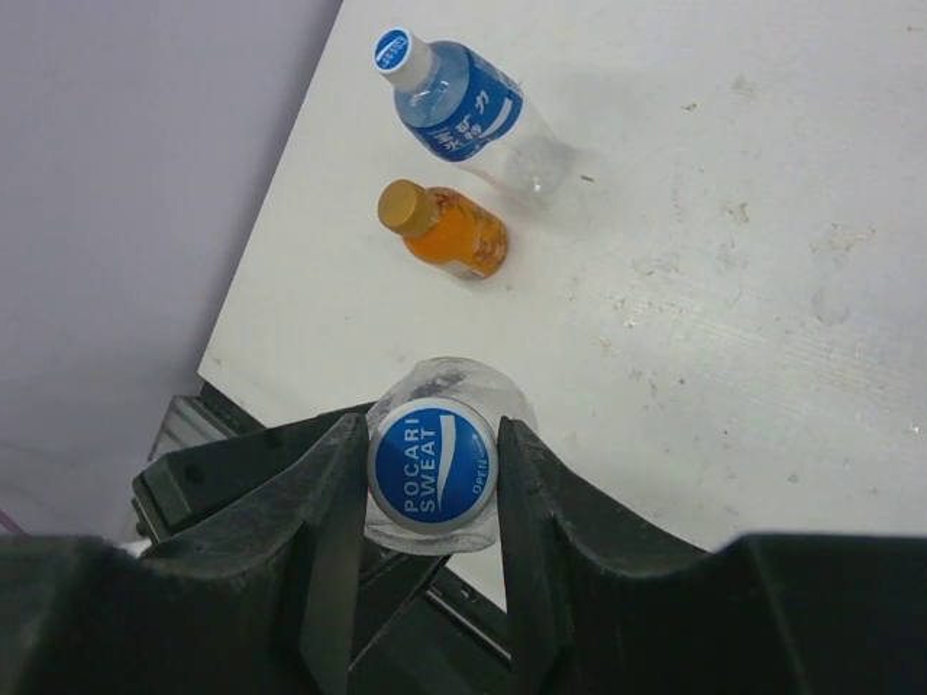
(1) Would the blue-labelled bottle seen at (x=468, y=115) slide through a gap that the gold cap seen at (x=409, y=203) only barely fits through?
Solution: No
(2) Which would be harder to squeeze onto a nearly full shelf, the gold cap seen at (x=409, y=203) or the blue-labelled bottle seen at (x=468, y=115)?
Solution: The blue-labelled bottle
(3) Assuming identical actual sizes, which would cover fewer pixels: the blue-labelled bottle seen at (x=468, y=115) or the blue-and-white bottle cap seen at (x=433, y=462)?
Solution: The blue-labelled bottle
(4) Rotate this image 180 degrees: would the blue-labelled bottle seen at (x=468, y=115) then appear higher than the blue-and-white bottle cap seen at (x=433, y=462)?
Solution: No
